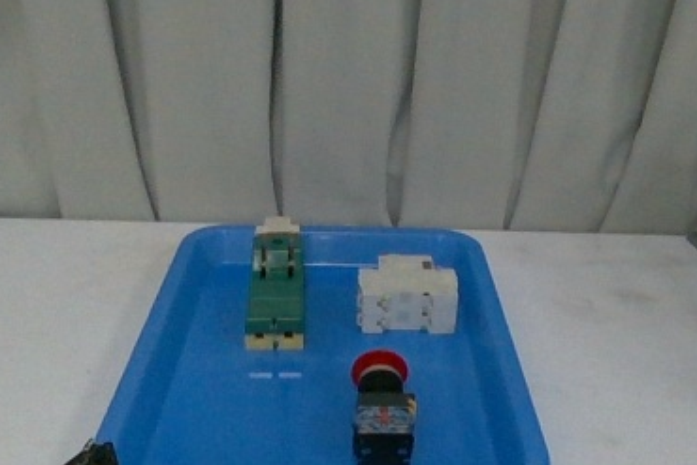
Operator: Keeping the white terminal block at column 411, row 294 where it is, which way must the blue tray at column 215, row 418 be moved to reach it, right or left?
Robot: right
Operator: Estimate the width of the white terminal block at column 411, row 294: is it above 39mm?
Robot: Yes
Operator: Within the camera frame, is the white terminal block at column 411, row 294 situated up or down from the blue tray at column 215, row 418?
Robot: up
